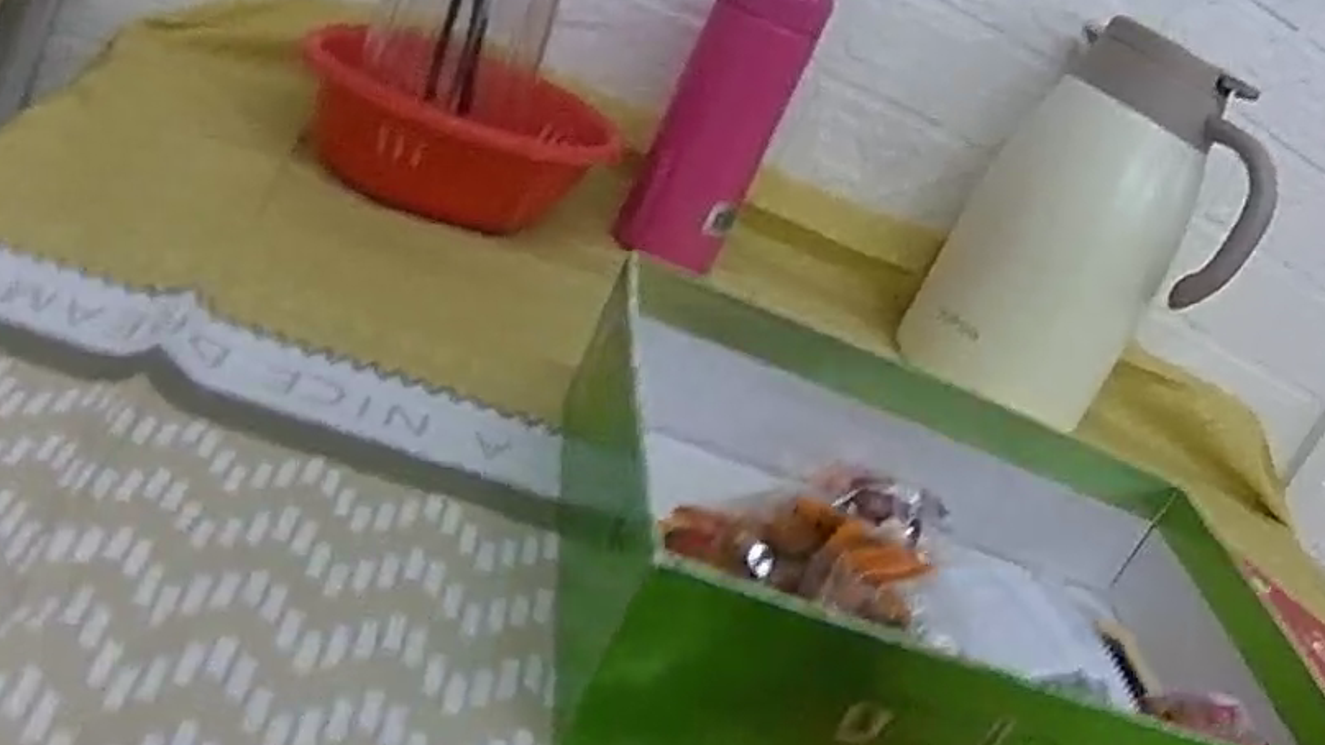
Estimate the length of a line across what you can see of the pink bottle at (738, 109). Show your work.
Actual span ≈ 6.0 cm
Edge pixels: (679, 83), (776, 127)
Span in pixels = √((776 − 679)² + (127 − 83)²) = 107 px
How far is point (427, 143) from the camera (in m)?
0.56
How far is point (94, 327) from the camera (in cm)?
38.8
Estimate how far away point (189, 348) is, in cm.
39.9
